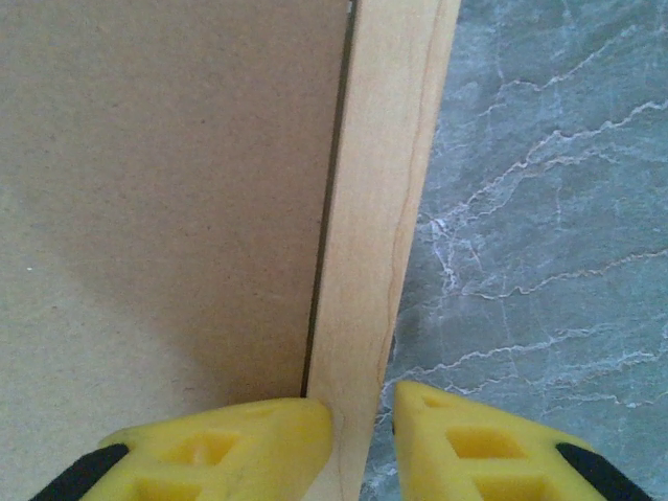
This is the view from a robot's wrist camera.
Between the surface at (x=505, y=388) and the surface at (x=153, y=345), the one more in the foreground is the surface at (x=153, y=345).
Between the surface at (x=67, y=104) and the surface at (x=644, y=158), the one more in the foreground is the surface at (x=67, y=104).
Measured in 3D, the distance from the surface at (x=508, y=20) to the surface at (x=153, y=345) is 9.2 cm.
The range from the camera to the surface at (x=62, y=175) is 6.6 cm.
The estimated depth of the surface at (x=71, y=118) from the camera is 6.4 cm.
